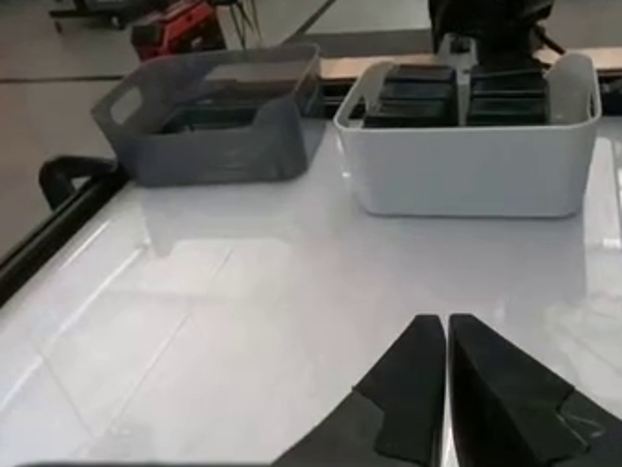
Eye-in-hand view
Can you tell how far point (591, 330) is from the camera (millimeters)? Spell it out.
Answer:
three hundred forty-one millimetres
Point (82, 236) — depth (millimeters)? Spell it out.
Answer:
five hundred forty-nine millimetres
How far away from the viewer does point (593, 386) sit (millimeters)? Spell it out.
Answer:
three hundred twelve millimetres
